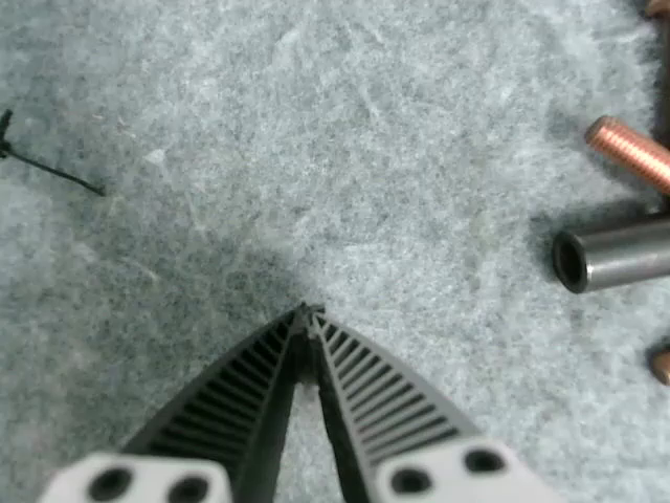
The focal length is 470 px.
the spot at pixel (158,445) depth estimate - 8 centimetres
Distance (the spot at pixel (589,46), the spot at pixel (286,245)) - 11 centimetres
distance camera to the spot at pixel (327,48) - 14 centimetres
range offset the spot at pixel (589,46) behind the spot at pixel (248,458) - 6 centimetres
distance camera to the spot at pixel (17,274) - 14 centimetres
